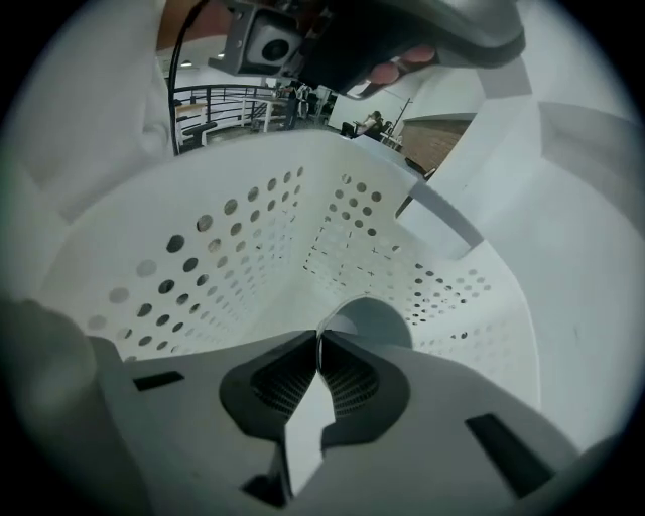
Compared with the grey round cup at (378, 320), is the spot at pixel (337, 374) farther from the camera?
no
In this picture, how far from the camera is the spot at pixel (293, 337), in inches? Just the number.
3.7
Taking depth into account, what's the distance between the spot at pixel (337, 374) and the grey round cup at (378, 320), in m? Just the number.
0.066
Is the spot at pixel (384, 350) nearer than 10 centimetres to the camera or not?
yes
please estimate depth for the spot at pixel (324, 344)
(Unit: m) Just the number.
0.096
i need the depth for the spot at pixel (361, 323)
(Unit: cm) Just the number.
13.9
